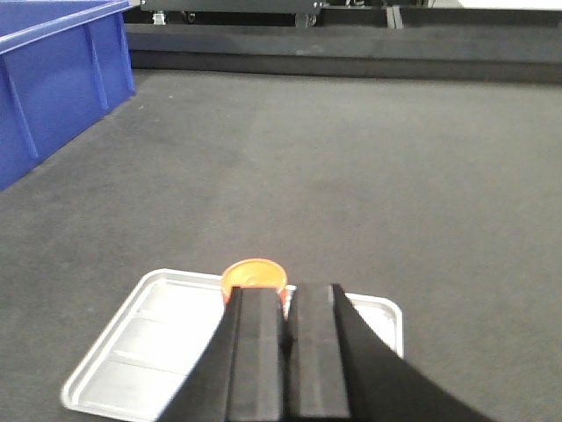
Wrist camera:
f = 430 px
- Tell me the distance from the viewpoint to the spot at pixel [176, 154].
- About 65 centimeters from the camera.
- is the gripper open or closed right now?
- closed or nearly closed
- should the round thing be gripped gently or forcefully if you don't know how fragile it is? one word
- gently
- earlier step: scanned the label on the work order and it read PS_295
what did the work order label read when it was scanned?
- PS_295
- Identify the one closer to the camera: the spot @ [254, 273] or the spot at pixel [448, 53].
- It's the spot @ [254, 273].
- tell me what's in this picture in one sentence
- black gripper fingers are over a white tray with a round orange object in it, on a dark grey surface with part of a blue bin at the top left.
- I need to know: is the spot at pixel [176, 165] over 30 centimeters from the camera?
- yep
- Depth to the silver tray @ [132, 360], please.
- It's about 35 centimeters away.
